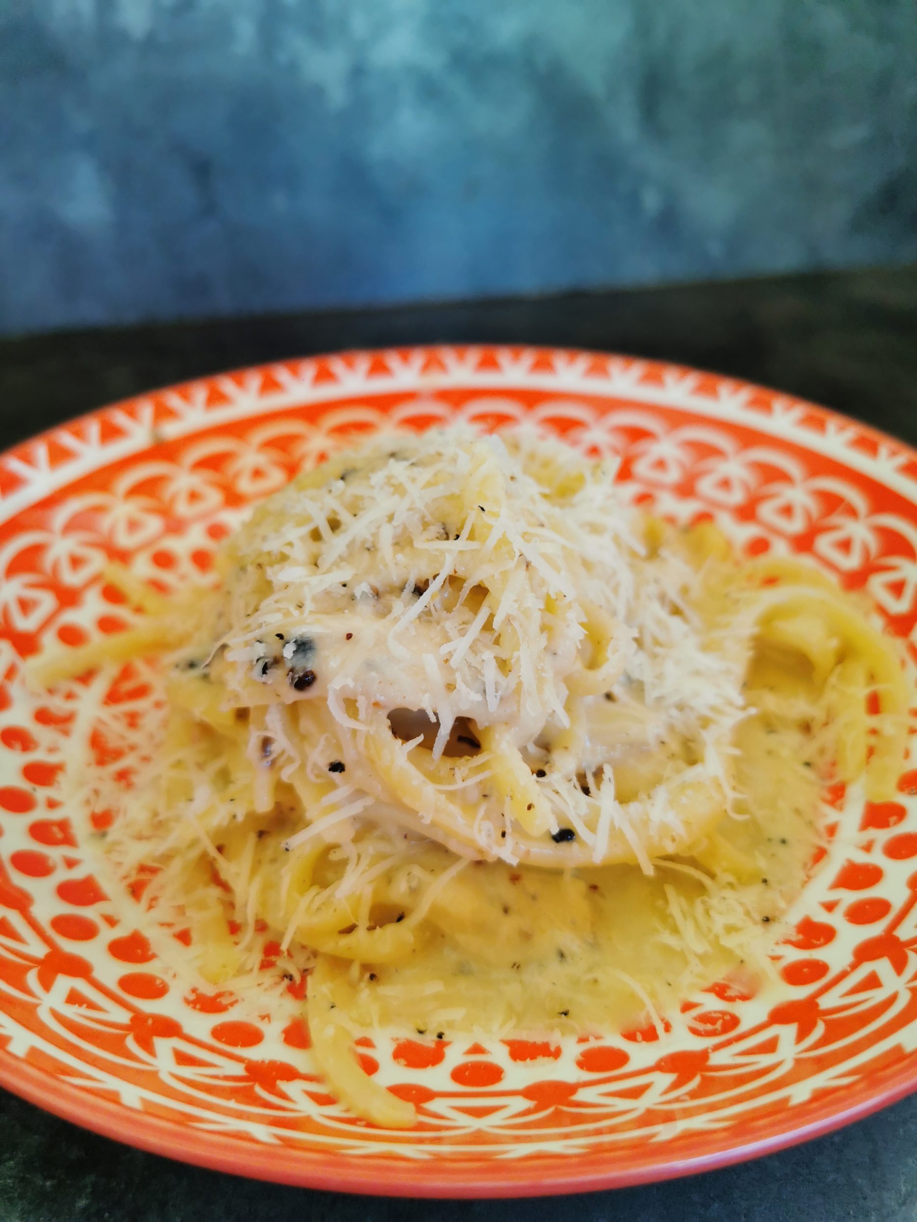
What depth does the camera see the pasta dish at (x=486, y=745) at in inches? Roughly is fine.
11 in
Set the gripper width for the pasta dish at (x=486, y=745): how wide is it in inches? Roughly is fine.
6 in
